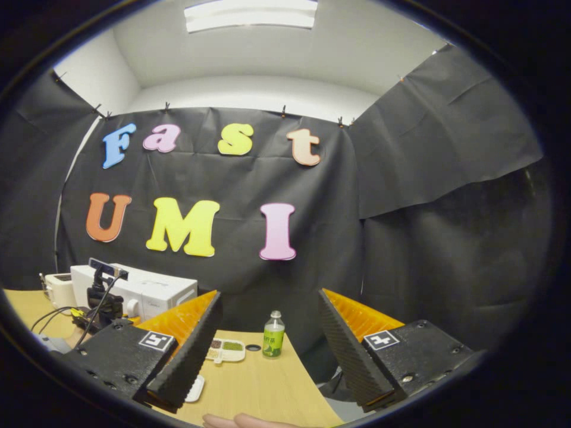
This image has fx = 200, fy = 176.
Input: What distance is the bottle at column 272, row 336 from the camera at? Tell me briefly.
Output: Roughly 46.4 centimetres.
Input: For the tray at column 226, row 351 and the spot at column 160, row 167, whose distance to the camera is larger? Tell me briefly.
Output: Looks like the spot at column 160, row 167.
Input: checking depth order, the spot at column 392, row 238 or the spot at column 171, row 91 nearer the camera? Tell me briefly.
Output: The spot at column 392, row 238 is nearer.
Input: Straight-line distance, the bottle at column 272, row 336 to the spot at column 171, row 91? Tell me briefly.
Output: Somewhere around 234.5 centimetres.
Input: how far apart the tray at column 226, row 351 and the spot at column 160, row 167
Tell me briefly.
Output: Straight line: 102.8 centimetres.
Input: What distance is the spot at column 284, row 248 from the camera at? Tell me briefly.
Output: Roughly 83.6 centimetres.
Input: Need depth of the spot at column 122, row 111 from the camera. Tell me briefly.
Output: The spot at column 122, row 111 sits about 112.8 centimetres away.
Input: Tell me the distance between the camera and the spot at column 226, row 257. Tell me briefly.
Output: 79.4 centimetres, roughly.
